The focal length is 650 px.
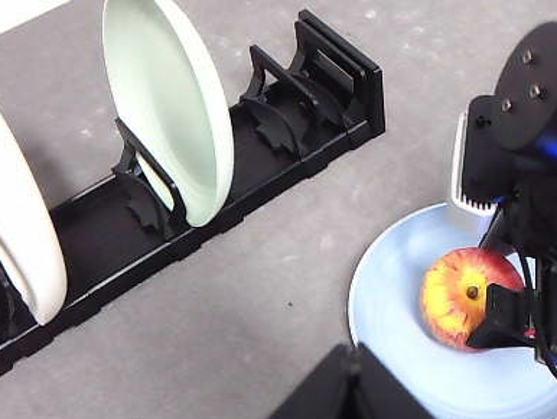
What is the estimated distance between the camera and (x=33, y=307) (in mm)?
506

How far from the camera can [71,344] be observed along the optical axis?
1.804 feet

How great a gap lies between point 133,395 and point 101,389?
0.03 meters

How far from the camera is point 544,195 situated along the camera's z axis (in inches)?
13.04

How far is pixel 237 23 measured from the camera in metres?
0.76

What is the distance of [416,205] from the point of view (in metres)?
0.57

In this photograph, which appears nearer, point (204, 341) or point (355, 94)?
point (204, 341)

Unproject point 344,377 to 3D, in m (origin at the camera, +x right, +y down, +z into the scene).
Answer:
(0.011, 0.029, 0.110)

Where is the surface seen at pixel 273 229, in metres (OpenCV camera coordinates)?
(-0.004, 0.017, 0.585)

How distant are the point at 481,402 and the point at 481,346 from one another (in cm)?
4.3

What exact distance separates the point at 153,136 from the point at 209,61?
0.16 meters

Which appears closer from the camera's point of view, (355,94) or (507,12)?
(355,94)

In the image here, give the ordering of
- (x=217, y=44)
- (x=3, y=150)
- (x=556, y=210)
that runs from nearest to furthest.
(x=556, y=210) → (x=3, y=150) → (x=217, y=44)

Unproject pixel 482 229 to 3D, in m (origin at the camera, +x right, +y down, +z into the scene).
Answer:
(0.167, 0.016, 0.522)

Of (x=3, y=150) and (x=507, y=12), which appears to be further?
(x=507, y=12)

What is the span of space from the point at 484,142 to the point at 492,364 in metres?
0.19

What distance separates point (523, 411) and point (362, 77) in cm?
30.5

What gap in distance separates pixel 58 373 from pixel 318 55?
1.179 feet

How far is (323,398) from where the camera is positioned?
0.337ft

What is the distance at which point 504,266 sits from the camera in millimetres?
451

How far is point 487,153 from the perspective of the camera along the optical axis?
1.162 ft

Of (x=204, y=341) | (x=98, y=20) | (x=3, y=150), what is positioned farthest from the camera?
(x=98, y=20)

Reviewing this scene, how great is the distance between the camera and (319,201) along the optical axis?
1.949 ft
